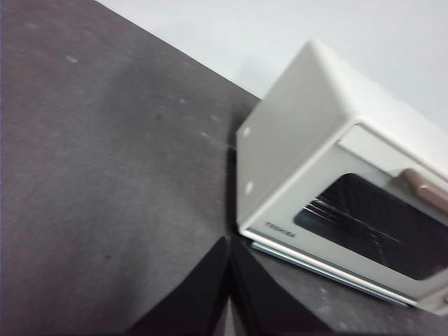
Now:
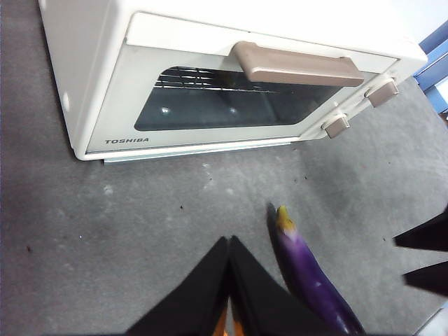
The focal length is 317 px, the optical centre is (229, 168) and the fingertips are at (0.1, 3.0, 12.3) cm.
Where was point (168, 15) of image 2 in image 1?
[375, 132]
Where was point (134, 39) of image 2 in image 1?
[344, 142]
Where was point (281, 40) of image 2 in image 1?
[438, 179]
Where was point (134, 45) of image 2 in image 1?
[340, 147]
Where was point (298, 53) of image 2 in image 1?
out of view
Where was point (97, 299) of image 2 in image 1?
out of view
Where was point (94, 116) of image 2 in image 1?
[277, 195]
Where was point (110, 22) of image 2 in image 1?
[335, 125]
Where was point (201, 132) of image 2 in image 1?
[334, 248]
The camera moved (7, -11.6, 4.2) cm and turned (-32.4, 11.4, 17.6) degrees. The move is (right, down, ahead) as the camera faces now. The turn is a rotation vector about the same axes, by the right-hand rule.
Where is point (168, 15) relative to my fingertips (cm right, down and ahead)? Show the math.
Match in image 1: (375, 132)
Lens distortion: small
Corrected for the turn = (375, 132) rotated by (32.4, -11.4, -17.6) degrees = (283, -122)
Disparity in y = -122 − 15 = -137 px
Pixels from centre = -122 − 168 = -290 px
Depth = (focal length × move down − pixels from centre × move ahead) / disparity = (317 × (-11.6) − (-290) × 4.2) / (-137) = (-3677.2 − (-1218)) / (-137) = -2459.2 / (-137) = 18.0 cm
Right of the camera = (x − centre x) × depth / focal length = (168 − 229) × 18.0 / 317 = -3.5 cm
Down from the camera = (y − centre y) × depth / focal length = (15 − 168) × 18.0 / 317 = -8.7 cm
Offset = (right, down, depth) − fingertips = (-3.5, -8.7, 18.0) − (0.1, 3.0, 12.3) = (-3.6, -11.7, 5.7) cm
Would closing now pinch that exact spot? no
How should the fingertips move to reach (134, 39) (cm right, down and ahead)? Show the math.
Match in image 1: (344, 142)
Lens distortion: small
Corrected for the turn = (344, 142) rotated by (32.4, -11.4, -17.6) degrees = (249, -97)
Disparity in y = -97 − 39 = -136 px
Pixels from centre = -97 − 168 = -265 px
Depth = (focal length × move down − pixels from centre × move ahead) / disparity = (317 × (-11.6) − (-265) × 4.2) / (-136) = (-3677.2 − (-1113)) / (-136) = -2564.2 / (-136) = 18.9 cm
Right of the camera = (x − centre x) × depth / focal length = (134 − 229) × 18.9 / 317 = -5.7 cm
Down from the camera = (y − centre y) × depth / focal length = (39 − 168) × 18.9 / 317 = -7.7 cm
Offset = (right, down, depth) − fingertips = (-5.7, -7.7, 18.9) − (0.1, 3.0, 12.3) = (-5.8, -10.7, 6.6) cm
Would closing now pinch that exact spot? no
